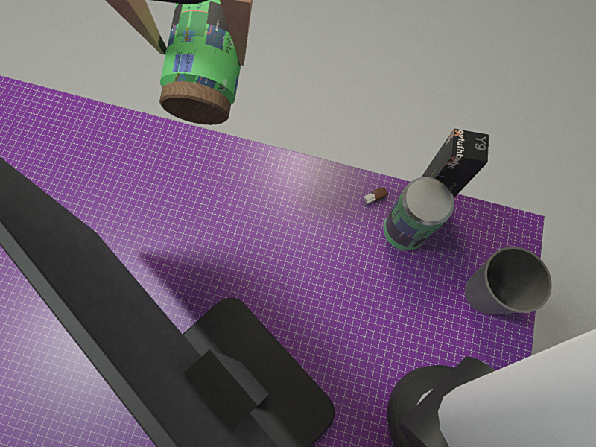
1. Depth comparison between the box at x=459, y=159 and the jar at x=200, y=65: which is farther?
box
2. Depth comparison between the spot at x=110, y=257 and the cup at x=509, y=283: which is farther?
cup at x=509, y=283
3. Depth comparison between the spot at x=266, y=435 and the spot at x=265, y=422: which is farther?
spot at x=265, y=422
